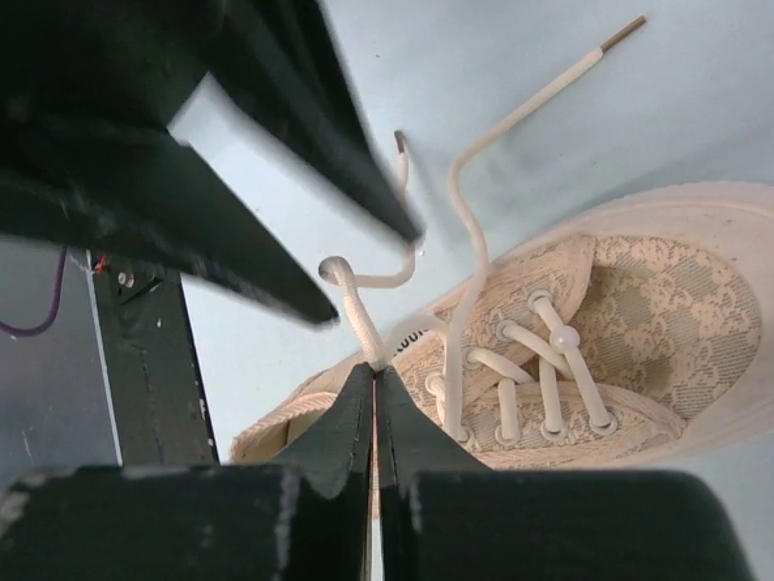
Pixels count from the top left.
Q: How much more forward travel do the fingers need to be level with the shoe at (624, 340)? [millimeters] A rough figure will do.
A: 25 millimeters
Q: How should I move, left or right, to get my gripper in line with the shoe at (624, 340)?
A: right
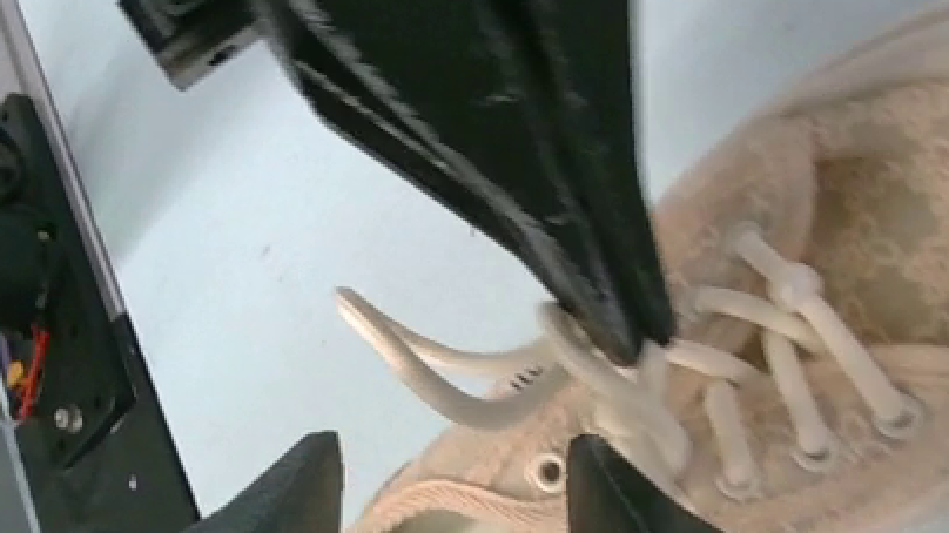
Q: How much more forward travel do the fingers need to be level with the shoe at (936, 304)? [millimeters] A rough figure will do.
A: 40 millimeters
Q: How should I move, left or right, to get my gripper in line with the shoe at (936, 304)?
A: right
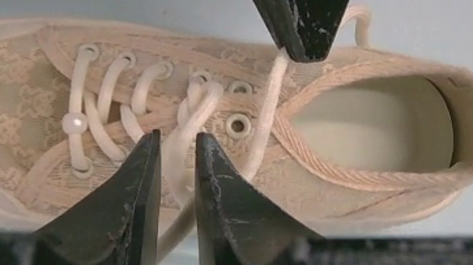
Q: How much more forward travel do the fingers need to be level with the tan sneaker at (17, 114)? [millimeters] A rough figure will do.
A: 46 millimeters
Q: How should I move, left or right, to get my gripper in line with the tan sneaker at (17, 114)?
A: left
